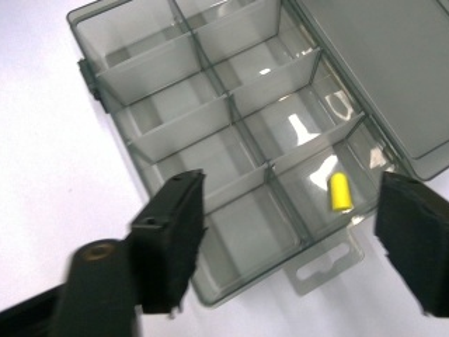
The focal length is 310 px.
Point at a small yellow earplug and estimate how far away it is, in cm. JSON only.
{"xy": [338, 181], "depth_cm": 19.7}
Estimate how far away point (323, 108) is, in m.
0.219
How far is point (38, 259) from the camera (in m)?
0.196
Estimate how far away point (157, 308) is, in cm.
6.9
